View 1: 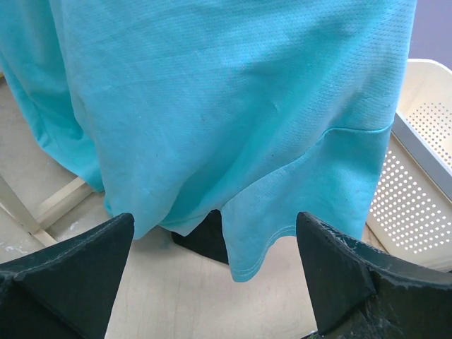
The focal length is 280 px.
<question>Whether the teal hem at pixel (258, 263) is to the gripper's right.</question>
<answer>Yes</answer>
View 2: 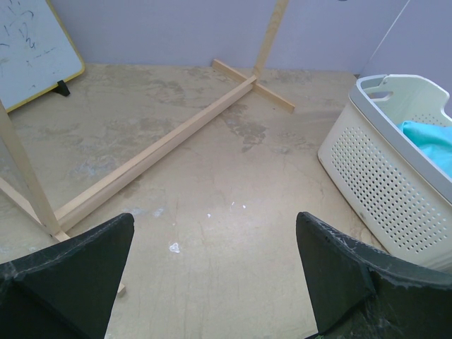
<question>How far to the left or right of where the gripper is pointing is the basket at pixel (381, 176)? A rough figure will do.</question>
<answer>Right by 0.28 m</answer>
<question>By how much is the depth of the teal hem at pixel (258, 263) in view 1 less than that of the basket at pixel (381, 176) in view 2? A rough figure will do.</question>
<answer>0.26 m</answer>
